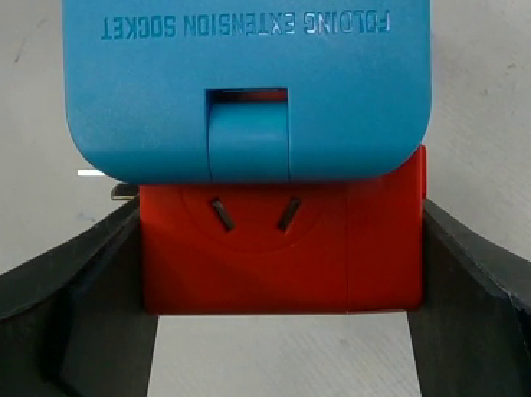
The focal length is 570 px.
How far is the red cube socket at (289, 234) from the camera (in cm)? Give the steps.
Actual size ≈ 5.8 cm
Opposite edges: (143, 243), (420, 227)
Size in the image = √((420 - 143)² + (243 - 227)²) = 277 px
Distance = focal length × actual size / size in the image = 570 × 5.8 / 277 = 11.9 cm
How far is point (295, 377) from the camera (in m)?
0.287
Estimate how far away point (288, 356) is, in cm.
29.1
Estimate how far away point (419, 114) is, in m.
0.095
